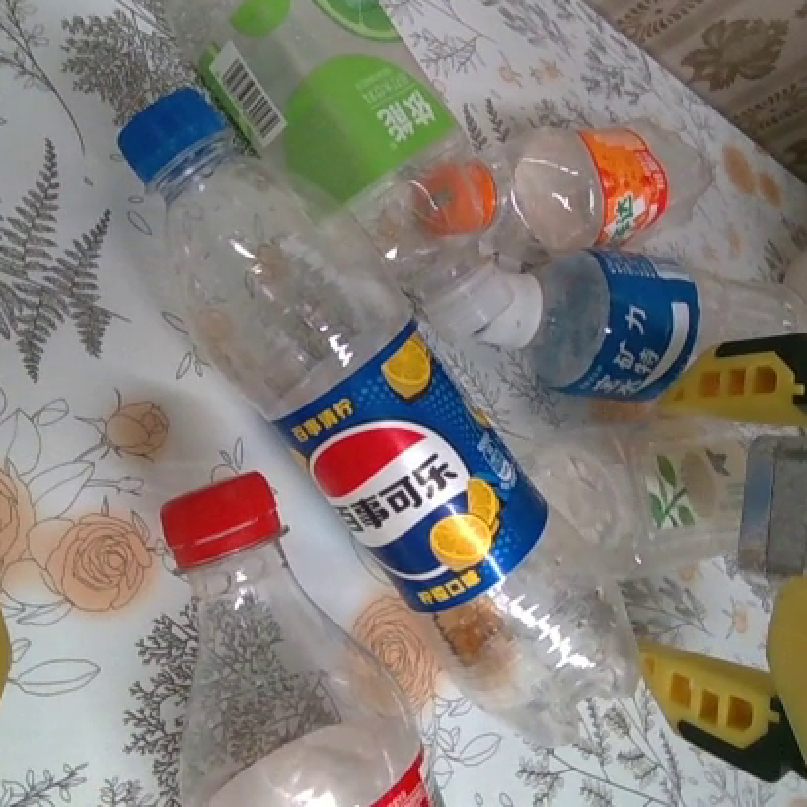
Suppose you stand behind the camera facing the same way. Which shoulder, left or right, is the red-capped bottle near [255, 652] farther from?
A. right
B. left
Answer: A
Dragging both straight at the camera, does the small orange-label bottle near [600, 186] reach it before the red-capped bottle near [255, 652]?
A. no
B. yes
Answer: A
Reading the photo as a north-up map, which of the small orange-label bottle near [600, 186] or the blue-capped cola bottle near [366, 452] would you reach first when walking in from its southern edge?
A. the small orange-label bottle
B. the blue-capped cola bottle
Answer: B
In 'the small orange-label bottle near [600, 186] is ___ the camera than the red-capped bottle near [255, 652]', which phrase, closer to or farther from, would make the sentence right?
A. farther from
B. closer to
Answer: A
If the photo is flipped horizontally, on which side of the small orange-label bottle near [600, 186] would the blue-capped cola bottle near [366, 452] appear: right or left?
A. left
B. right
Answer: B
If the robot visits the green-label bottle near [326, 77] first and then the small orange-label bottle near [600, 186], which way does it travel between them, left or right?
A. left
B. right
Answer: B
